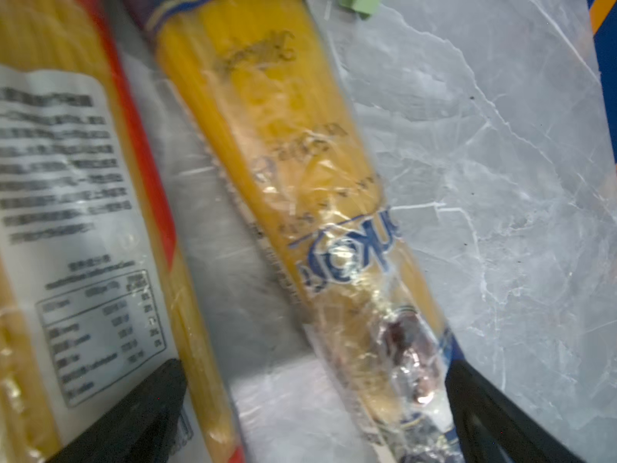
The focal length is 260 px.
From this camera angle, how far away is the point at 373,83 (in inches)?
5.96

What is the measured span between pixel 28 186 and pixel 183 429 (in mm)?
83

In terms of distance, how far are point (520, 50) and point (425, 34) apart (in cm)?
9.5

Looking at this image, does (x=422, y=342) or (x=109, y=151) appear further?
(x=422, y=342)

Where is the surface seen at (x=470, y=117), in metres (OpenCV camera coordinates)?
(0.113, -0.075, 0.175)

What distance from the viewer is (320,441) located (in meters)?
0.134

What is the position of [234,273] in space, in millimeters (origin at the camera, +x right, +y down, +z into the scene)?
(-34, 18, 123)

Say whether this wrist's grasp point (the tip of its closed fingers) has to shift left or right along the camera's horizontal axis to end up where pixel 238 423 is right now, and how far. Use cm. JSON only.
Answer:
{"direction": "left", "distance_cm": 3.4}

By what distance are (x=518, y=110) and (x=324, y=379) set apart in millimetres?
228

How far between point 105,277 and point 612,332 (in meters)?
0.360

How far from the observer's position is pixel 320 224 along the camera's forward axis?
103mm

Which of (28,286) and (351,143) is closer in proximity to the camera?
(28,286)

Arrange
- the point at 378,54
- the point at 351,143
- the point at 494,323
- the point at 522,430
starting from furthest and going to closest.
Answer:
the point at 494,323 → the point at 378,54 → the point at 351,143 → the point at 522,430

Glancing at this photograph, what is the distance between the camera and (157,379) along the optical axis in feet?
0.278

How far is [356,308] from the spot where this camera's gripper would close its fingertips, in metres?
0.028

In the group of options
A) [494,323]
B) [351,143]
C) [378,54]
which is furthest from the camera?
[494,323]

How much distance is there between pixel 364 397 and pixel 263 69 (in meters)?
0.133

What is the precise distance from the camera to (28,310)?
7.0 cm

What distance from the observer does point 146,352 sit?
0.298ft

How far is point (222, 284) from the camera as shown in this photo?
0.122m

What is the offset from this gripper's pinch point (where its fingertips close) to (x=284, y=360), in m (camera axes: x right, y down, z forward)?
(-0.014, 0.011, 0.034)

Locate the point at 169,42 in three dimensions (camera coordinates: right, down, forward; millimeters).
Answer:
(-49, -62, 91)

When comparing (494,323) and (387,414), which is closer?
(387,414)

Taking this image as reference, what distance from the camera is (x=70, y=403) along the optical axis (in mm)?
73

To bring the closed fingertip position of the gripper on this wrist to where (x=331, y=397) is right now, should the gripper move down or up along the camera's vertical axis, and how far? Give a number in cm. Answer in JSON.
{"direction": "down", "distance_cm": 3.2}

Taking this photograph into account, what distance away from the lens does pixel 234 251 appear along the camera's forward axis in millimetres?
124

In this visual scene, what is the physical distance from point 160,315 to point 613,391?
347 mm
